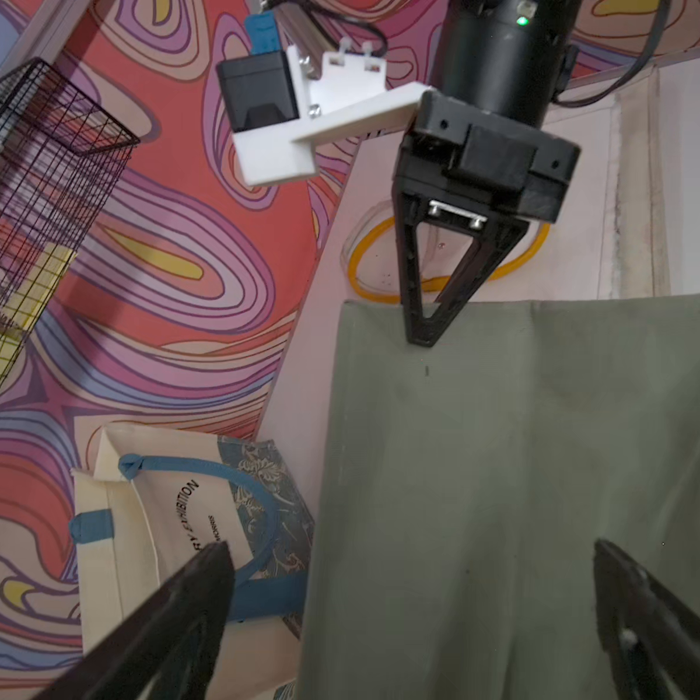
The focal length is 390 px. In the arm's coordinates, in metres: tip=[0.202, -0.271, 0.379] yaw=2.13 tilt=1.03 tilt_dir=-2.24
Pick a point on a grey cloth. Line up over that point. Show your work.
Grey cloth: pixel (511, 419)
Going straight down, the gripper lands at: (595, 559)
Offset right in the picture ~ 0.001 m
Offset up in the picture ~ 0.063 m
Picture right, in the arm's axes = (cos(yaw), sin(yaw)) = (cos(2.13), sin(2.13)) = (-0.531, 0.848)
Picture up, in the arm's axes = (-sin(yaw), cos(yaw)) = (-0.848, -0.531)
Move = offset right * picture right + offset up * picture up = 0.001 * (-0.531, 0.848) + 0.063 * (-0.848, -0.531) = (-0.054, -0.033) m
New position = tip + move = (0.202, -0.271) + (-0.054, -0.033) = (0.148, -0.304) m
Distance to move = sqrt((-0.054)**2 + (-0.033)**2) = 0.063 m
Lined up already (within 0.02 m)? 0.063 >= 0.02, so no
